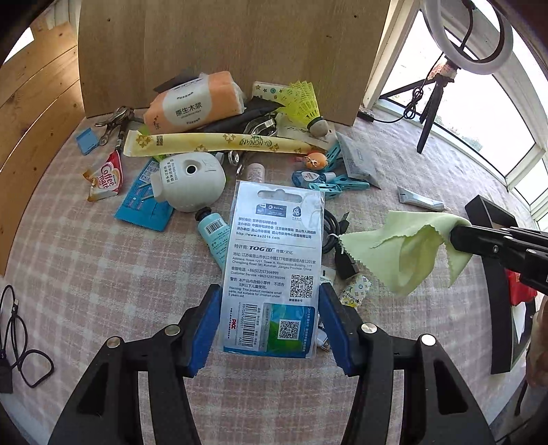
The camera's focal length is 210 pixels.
> Which one's nearer, the spot at pixel (246,373) or the spot at pixel (161,266)?
spot at pixel (246,373)
> Can you tell how far the spot at pixel (106,112) is from the camera in m? Just the number.
0.278
> Camera-to-spot at pixel (267,152) range in m? Just the number.
0.262
> What's the depth of the spot at pixel (207,171) in this frame in m? Just the number.
0.173
> Please report the distance between the lens and the spot at pixel (140,320). [m] Just the number.
0.144
> Camera distance of the spot at pixel (195,253) in m? Just the number.
0.184
